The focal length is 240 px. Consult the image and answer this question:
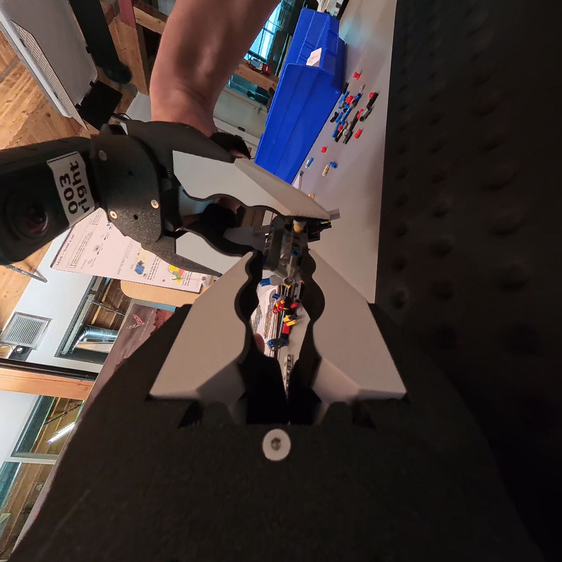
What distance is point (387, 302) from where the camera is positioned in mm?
135

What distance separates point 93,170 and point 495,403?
0.24 m

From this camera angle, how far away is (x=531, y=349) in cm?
7.2

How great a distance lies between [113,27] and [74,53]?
4657 millimetres

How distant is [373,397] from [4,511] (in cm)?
539.1

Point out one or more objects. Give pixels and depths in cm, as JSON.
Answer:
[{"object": "blue plastic bins", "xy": [301, 100], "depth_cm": 41.7}]

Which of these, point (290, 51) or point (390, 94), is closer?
point (390, 94)

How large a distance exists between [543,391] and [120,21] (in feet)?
18.48

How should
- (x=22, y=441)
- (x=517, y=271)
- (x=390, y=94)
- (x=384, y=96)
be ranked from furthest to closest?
(x=22, y=441) > (x=384, y=96) > (x=390, y=94) > (x=517, y=271)

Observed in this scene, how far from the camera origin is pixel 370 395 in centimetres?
6.4

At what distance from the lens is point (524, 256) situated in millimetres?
80

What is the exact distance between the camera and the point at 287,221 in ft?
0.51

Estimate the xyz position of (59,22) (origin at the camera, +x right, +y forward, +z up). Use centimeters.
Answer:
(-56.3, 59.8, 65.5)

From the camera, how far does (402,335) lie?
0.08 meters

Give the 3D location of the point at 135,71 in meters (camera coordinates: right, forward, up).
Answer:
(-2.536, 4.114, 3.660)

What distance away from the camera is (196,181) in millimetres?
147

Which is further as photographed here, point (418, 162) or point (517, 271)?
point (418, 162)

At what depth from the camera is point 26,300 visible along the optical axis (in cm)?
314.6
